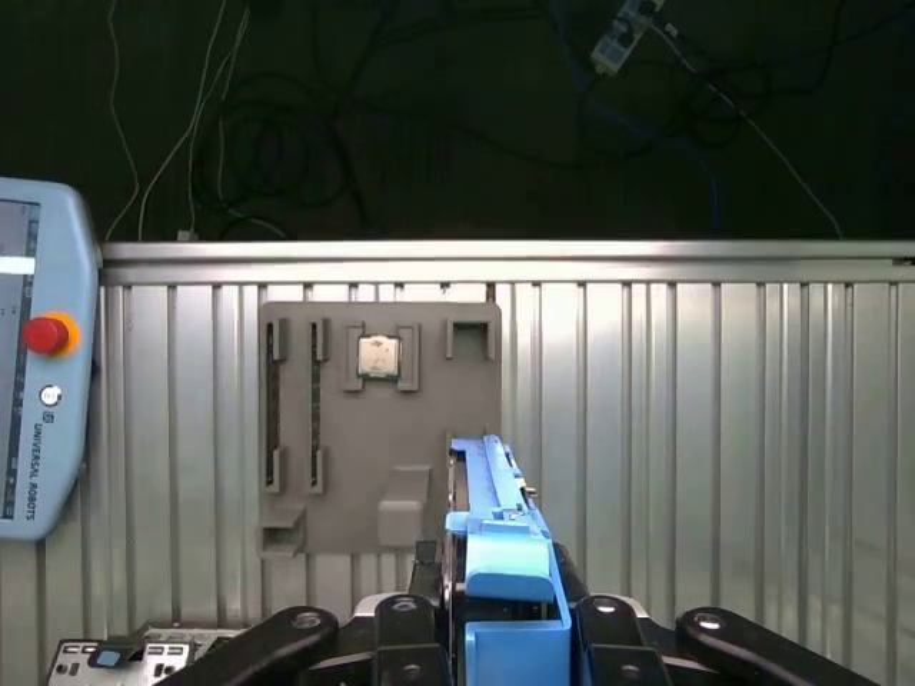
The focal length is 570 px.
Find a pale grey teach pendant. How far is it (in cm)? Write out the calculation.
Position in the image: (36, 415)
Edges: (50, 183), (50, 532)
Apparent size = 532 - 183 = 349 px
Actual size: about 28.7 cm
Depth = focal length * actual size / apparent size = 570 * 28.7 / 349 = 46.9 cm
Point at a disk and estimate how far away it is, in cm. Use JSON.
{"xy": [493, 500], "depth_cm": 17.2}
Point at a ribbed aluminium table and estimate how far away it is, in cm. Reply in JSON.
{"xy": [715, 430], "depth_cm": 49.9}
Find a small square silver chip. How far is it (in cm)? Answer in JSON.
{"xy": [379, 356], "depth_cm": 47.3}
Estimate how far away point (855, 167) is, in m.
1.335
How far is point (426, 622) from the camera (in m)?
0.103
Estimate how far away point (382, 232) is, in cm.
132.0
